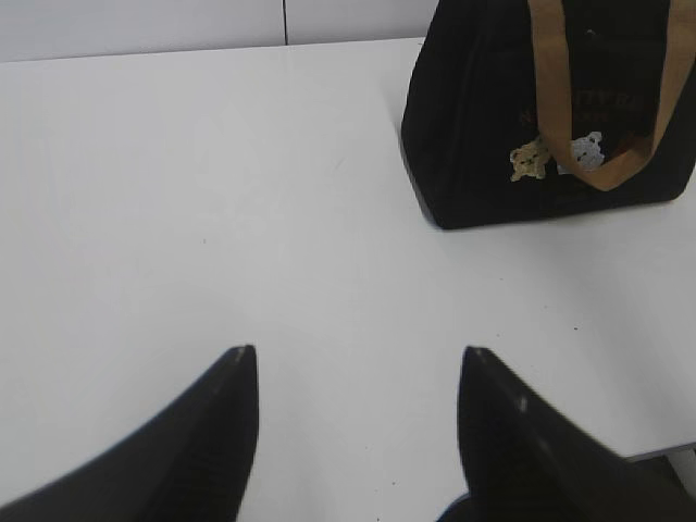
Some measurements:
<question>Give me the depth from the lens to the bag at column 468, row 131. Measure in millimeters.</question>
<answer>Around 402 millimeters.</answer>
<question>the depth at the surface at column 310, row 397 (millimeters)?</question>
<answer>Around 357 millimeters.</answer>
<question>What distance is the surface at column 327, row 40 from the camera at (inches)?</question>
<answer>Around 27 inches.</answer>
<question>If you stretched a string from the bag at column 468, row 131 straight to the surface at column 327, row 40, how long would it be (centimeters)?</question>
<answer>Around 36 centimeters.</answer>
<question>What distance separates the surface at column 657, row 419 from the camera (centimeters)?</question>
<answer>Around 36 centimeters.</answer>
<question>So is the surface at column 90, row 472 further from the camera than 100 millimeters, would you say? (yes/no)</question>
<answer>No.</answer>
